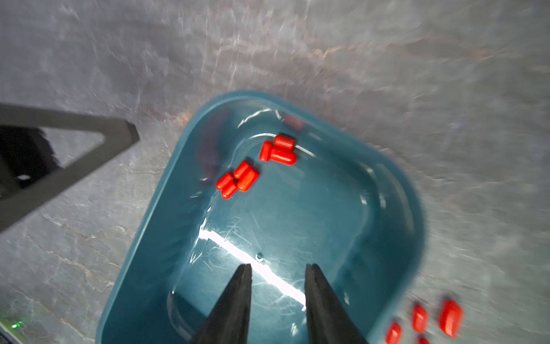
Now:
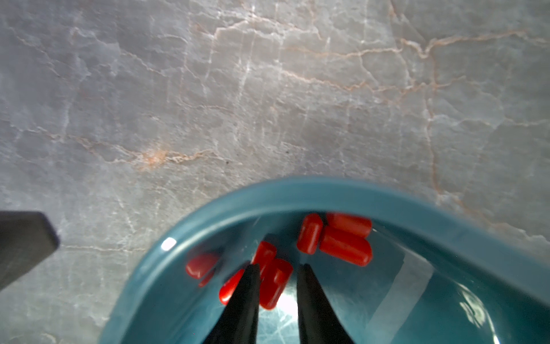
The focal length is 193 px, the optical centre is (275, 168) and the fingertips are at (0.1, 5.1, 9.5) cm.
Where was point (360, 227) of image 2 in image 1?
[290, 143]
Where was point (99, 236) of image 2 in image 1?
[153, 164]
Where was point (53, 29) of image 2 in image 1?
[134, 52]
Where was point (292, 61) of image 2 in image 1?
[258, 63]
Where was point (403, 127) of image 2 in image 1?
[314, 94]
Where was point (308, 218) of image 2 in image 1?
[264, 143]
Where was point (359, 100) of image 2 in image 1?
[292, 81]
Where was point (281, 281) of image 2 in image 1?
[253, 180]
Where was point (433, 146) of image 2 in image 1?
[330, 103]
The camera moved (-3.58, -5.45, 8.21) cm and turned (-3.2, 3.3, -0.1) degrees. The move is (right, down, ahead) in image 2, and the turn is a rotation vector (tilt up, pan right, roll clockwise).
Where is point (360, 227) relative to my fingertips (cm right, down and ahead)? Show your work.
In image 1: (290, 143)
Lens distortion: small, but non-square pixels can throw off triangulation
Estimated depth ≈ 8.8 cm
Right of the camera ≈ 3.9 cm
Down from the camera ≈ 2.5 cm
From the fingertips = (right, down, depth) − fingertips = (3.9, 2.5, 8.8) − (0.1, 5.1, 9.5) = (3.8, -2.6, -0.7) cm
Between the fingers? no
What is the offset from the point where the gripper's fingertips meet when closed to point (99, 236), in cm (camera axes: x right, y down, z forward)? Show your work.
In image 1: (153, 164)
Lens distortion: small
With the camera's turn undone = (153, 164) rotated by (3.2, -3.3, 0.1) degrees = (136, 153)
Disparity in y = 153 − 236 = -83 px
Pixels from centre = 153 − 168 = -15 px
Depth = (focal length × move down − pixels from centre × move ahead) ÷ disparity = (193 × (-5.45) − (-15) × 8.21) ÷ (-83) = (-1051.85 − (-123.15)) ÷ (-83) = -928.7 ÷ (-83) = 11.2 cm
Right of the camera ≈ -10.2 cm
Down from the camera ≈ 3.7 cm
From the fingertips = (right, down, depth) − fingertips = (-10.2, 3.7, 11.2) − (0.1, 5.1, 9.5) = (-10.3, -1.4, 1.7) cm
Between the fingers? no
